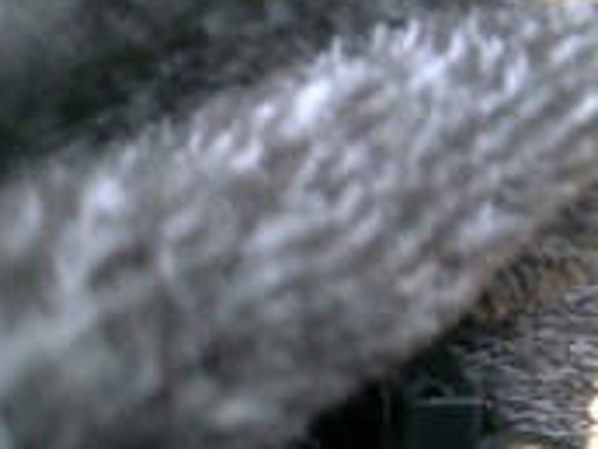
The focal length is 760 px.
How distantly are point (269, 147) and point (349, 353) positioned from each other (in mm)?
19

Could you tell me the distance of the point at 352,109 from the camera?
0.072 meters

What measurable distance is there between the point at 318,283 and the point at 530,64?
34mm

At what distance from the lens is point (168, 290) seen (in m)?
0.059

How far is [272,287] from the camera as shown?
2.48 inches

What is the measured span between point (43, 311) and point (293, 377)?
22mm

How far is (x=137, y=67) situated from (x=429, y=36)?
0.099 feet

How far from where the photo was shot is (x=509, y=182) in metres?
0.075

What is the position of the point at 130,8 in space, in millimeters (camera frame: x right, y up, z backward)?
(-15, 19, -67)

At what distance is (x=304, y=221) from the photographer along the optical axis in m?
0.066

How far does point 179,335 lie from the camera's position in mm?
59

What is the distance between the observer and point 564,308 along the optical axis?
108mm

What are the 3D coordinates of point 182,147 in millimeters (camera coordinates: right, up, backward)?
(-10, 7, -66)

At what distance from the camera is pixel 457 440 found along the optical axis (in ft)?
0.248

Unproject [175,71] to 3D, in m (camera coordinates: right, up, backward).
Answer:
(-0.012, 0.014, -0.071)

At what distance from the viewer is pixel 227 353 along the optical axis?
2.41 inches
